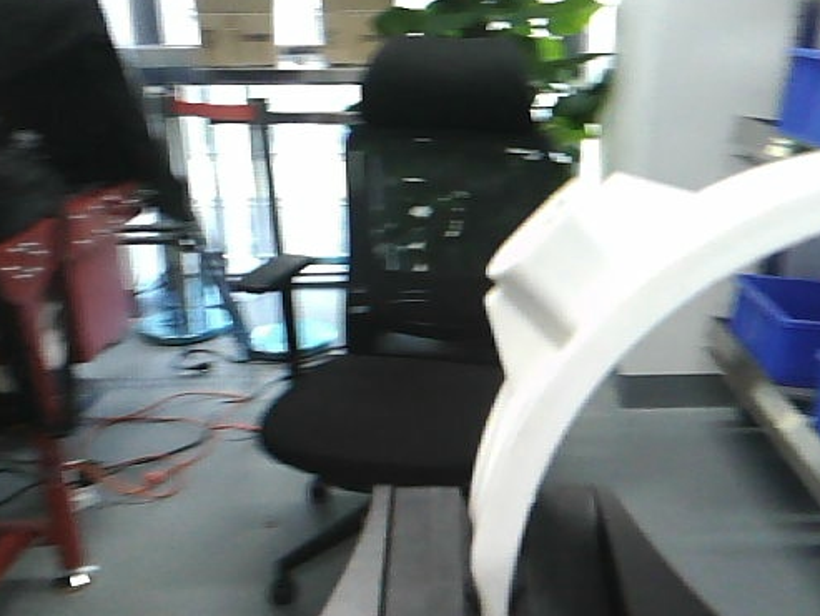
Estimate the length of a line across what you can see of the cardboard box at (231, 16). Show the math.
Real size ≈ 23.0 cm
Edges: (198, 18), (272, 14)
Size in the image = sqrt((272 - 198)^2 + (18 - 14)^2) = 74 px
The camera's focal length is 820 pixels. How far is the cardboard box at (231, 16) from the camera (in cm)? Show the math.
Distance from the camera = focal length * real size / size in the image = 820 * 23.0 / 74 = 254.9 cm
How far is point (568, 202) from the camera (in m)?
0.101
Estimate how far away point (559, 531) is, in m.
0.091
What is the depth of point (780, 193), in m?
0.084
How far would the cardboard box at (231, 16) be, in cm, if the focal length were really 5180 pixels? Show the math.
Distance from the camera = focal length * real size / size in the image = 5180 * 23.0 / 74 = 1610.0 cm
